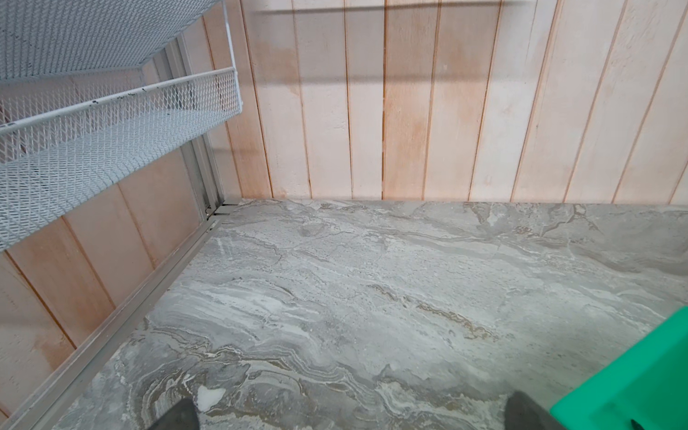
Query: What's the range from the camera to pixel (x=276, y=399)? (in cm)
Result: About 22.6 cm
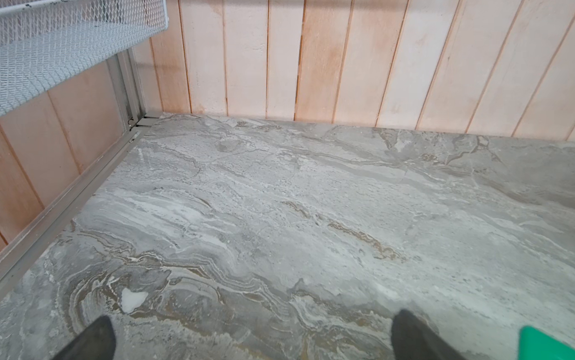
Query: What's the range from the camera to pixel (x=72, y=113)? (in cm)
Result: About 32.1 cm
